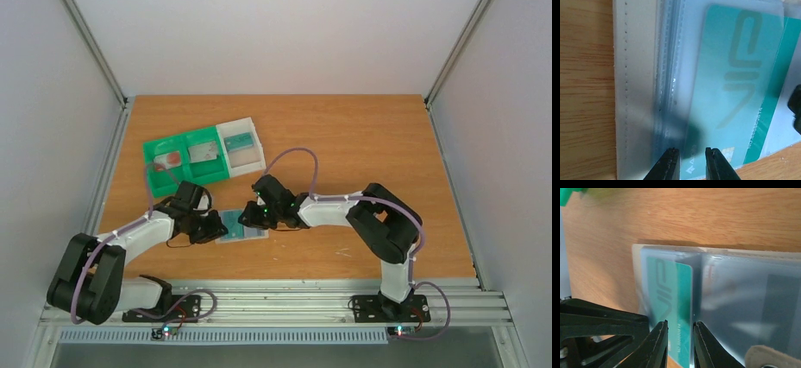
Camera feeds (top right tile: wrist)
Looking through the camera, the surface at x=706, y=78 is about 3.3 inches away.
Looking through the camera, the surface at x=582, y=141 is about 3.2 inches away.
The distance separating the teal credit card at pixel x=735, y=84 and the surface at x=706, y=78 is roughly 0.6 inches.
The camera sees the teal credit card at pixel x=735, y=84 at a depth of 3.6 inches.
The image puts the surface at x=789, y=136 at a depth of 5.8 inches.
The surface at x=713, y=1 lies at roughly 2.9 inches from the camera.
